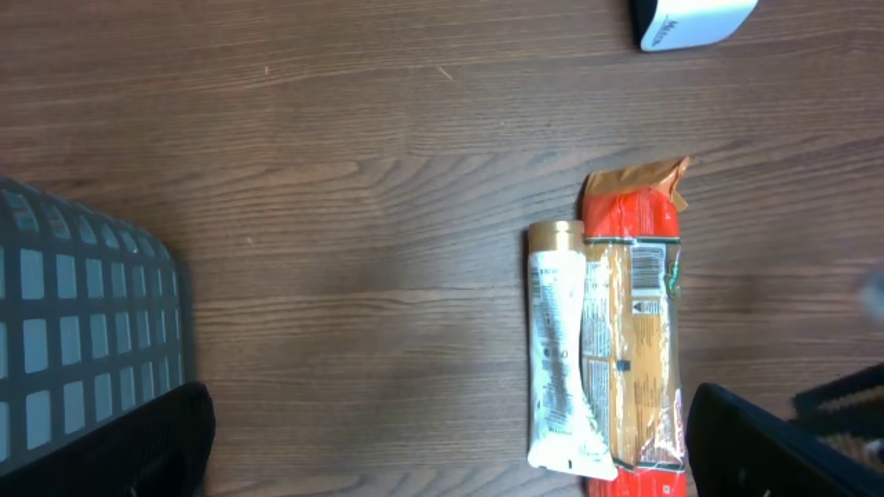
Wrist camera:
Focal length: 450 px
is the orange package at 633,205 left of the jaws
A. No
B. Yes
A
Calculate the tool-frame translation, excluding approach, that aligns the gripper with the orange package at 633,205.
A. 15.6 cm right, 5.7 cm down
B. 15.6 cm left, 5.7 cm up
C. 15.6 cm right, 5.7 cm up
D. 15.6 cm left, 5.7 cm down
A
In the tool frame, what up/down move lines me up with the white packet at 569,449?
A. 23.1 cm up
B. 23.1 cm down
B
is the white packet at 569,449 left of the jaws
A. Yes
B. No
B
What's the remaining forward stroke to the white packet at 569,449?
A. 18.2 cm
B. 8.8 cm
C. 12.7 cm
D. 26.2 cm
A
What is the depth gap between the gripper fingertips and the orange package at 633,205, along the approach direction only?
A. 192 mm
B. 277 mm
B
